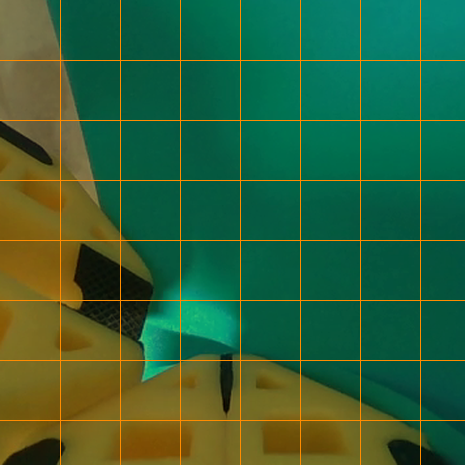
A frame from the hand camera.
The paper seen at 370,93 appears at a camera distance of 0.067 m.
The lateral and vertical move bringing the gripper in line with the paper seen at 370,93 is 0.018 m to the right and 0.055 m up.
